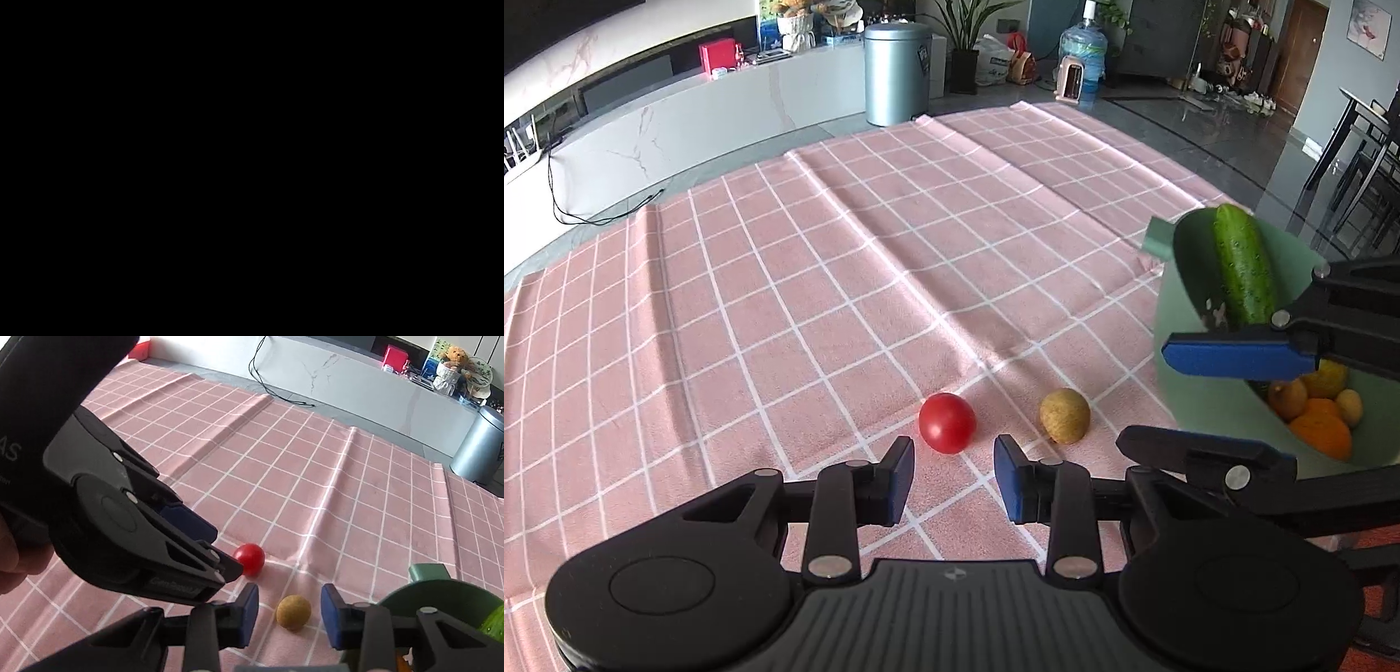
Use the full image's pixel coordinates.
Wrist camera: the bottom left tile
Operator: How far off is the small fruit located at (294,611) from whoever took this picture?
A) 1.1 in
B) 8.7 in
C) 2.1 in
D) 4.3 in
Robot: B
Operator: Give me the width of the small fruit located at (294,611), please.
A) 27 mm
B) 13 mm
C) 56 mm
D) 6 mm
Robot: A
